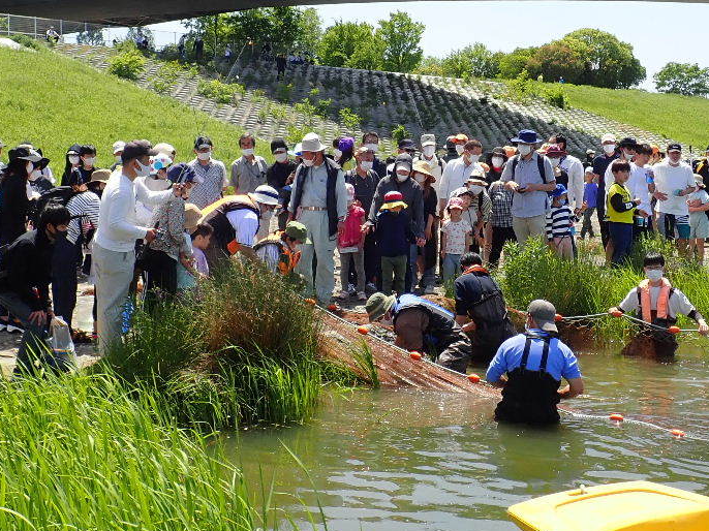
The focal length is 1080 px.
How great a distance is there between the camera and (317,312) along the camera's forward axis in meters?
9.54

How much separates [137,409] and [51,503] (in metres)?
1.46

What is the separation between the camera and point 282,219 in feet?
44.6

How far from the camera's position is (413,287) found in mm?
14479

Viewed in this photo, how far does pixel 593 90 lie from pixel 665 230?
57136 millimetres

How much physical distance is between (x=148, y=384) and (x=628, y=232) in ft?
28.2

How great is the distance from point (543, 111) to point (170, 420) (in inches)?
1988

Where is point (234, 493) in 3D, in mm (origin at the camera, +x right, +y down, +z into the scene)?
(-549, 1030, 4975)

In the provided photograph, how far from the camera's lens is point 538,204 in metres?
14.8

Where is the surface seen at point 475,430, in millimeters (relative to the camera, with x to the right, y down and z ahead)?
(964, 1306, 8786)

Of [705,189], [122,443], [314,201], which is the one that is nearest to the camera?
[122,443]

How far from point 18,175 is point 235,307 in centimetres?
353

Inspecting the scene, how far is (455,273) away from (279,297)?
5.27 m

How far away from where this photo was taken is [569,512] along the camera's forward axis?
570 cm

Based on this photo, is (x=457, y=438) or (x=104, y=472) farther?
(x=457, y=438)

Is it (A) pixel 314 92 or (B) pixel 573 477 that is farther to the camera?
(A) pixel 314 92

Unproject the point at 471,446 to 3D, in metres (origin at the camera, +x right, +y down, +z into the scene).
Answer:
(0.89, 1.37, 8.40)

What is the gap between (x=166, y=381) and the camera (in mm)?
8134

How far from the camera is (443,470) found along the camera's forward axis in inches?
310

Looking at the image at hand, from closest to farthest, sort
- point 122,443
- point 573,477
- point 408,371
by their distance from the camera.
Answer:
point 122,443 < point 573,477 < point 408,371

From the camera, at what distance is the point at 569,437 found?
28.7 feet

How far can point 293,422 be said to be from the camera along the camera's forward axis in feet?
28.7

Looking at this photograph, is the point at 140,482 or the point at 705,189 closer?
the point at 140,482
